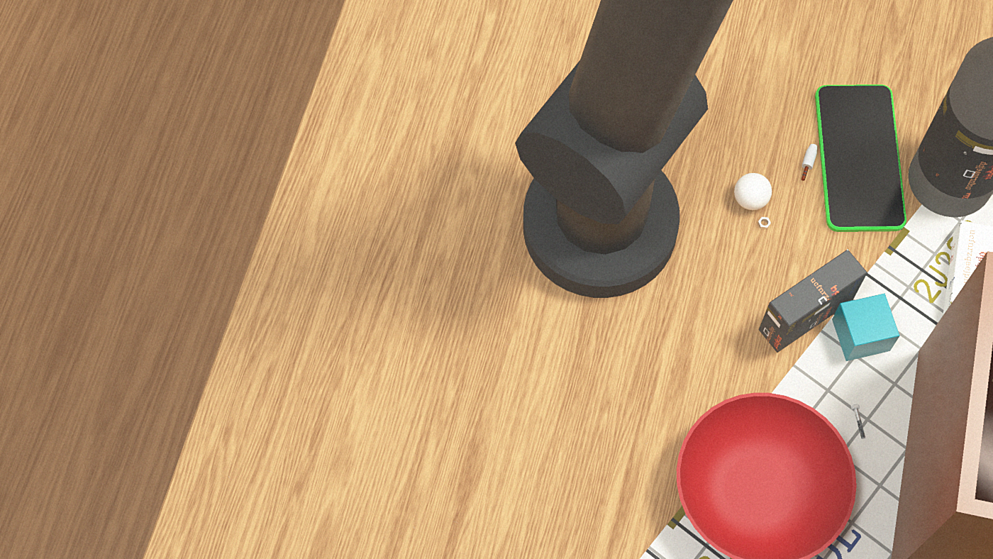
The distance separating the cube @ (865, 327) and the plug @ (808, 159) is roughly 0.18 meters.
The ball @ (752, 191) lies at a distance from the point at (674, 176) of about 0.08 meters.
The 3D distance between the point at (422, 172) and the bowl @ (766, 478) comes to 0.41 meters.
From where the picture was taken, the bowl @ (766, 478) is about 1.36 meters away.
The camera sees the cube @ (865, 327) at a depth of 1.37 meters.
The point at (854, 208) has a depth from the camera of 1.44 meters.
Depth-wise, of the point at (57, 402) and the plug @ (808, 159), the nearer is the plug @ (808, 159).
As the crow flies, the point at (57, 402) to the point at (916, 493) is 1.46 meters.
